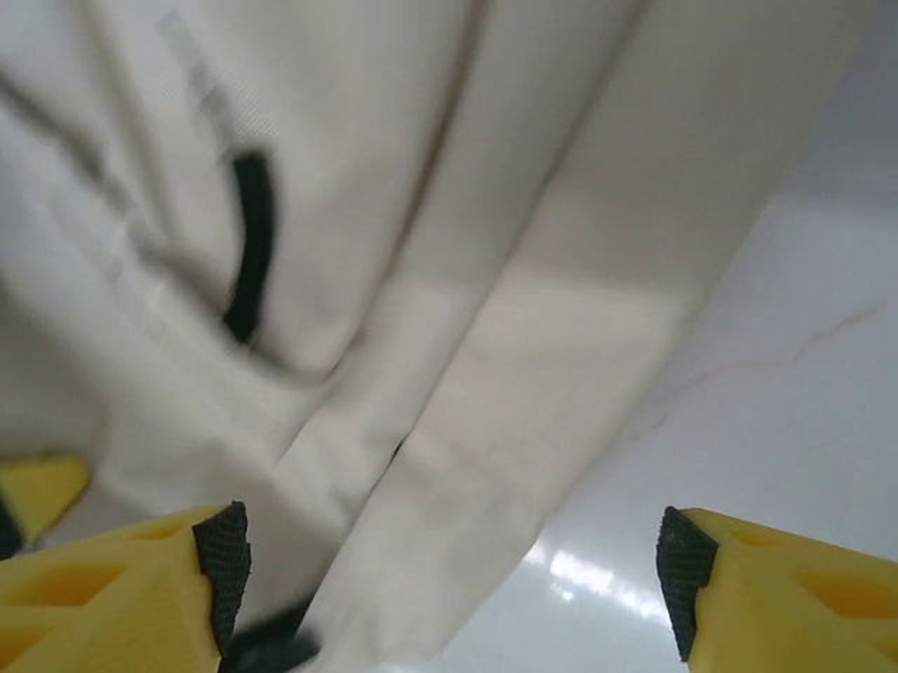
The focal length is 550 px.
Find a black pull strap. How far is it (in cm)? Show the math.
Position in the image: (250, 171)
Edges: (246, 343), (254, 151)
Span in pixels = sqrt((254 - 246)^2 + (343 - 151)^2) = 192 px
Real span: about 5.3 cm
Distance from the camera = focal length * real span / span in pixels = 550 * 5.3 / 192 = 15.2 cm
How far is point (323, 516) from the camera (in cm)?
20.0
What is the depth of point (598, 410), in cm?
14.1
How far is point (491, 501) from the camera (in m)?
0.160
